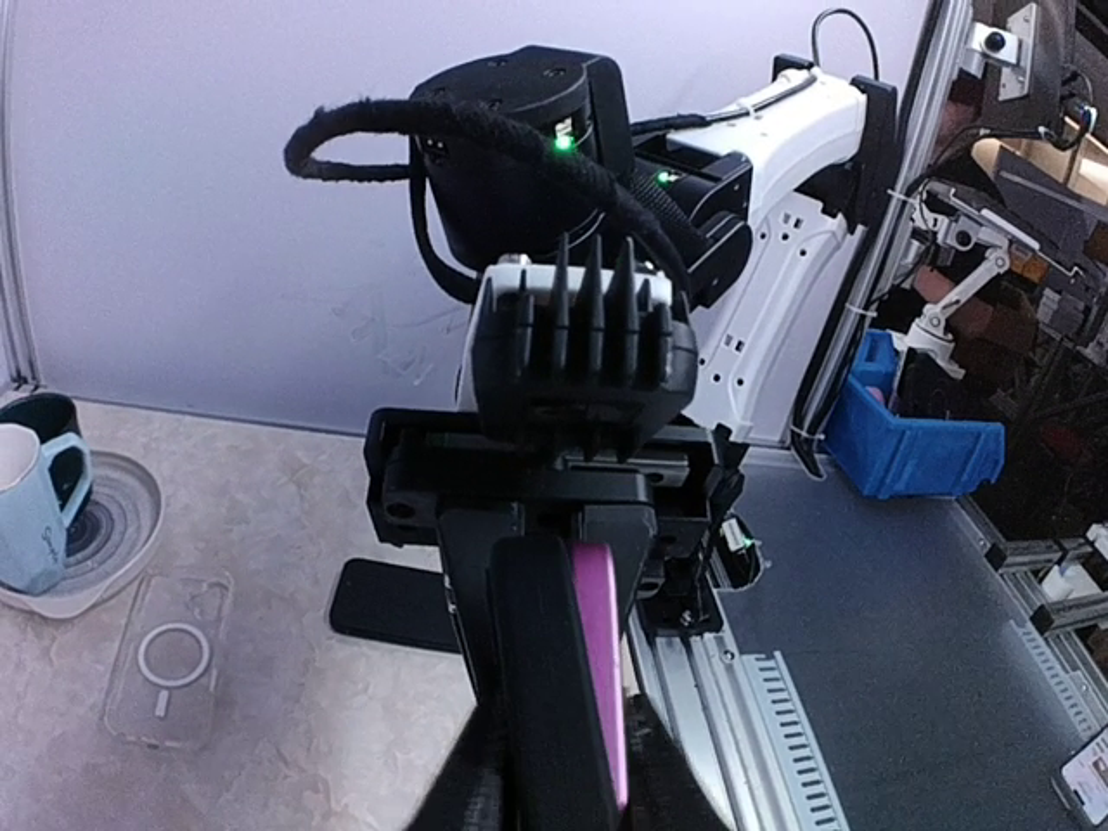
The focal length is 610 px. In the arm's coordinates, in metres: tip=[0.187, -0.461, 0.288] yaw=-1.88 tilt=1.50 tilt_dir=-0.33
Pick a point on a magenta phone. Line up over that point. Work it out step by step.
Magenta phone: pixel (601, 681)
Where the gripper would land: (563, 719)
Offset right in the image: about 0.003 m
Offset up in the image: about -0.002 m
Image right, in the arm's axes = (cos(yaw), sin(yaw)) = (cos(-1.88), sin(-1.88)) = (-0.304, -0.953)
Image up, in the arm's axes = (-sin(yaw), cos(yaw)) = (0.953, -0.304)
Move = offset right * image right + offset up * image up = 0.003 * (-0.304, -0.953) + (-0.002) * (0.953, -0.304) = (-0.003, -0.002) m
Goal = tip + move = (0.187, -0.461) + (-0.003, -0.002) = (0.184, -0.463) m
Length of the move = sqrt((-0.003)^2 + (-0.002)^2) = 0.004 m
Lined up to begin with (within 0.02 m)? 0.004 < 0.02, so yes
